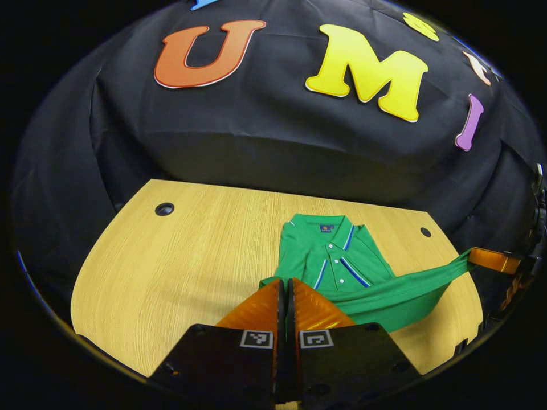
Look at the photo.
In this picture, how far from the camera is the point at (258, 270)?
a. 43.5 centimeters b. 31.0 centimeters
b. 31.0 centimeters
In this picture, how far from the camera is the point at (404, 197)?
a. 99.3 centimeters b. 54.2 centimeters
b. 54.2 centimeters
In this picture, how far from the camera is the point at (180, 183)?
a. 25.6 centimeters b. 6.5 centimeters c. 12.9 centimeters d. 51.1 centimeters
d. 51.1 centimeters
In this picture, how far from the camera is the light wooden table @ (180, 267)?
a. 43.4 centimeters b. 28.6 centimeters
b. 28.6 centimeters
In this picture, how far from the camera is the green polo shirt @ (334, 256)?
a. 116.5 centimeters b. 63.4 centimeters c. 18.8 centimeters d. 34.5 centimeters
d. 34.5 centimeters
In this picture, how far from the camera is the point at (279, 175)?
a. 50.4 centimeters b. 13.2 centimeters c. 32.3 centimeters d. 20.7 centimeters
a. 50.4 centimeters
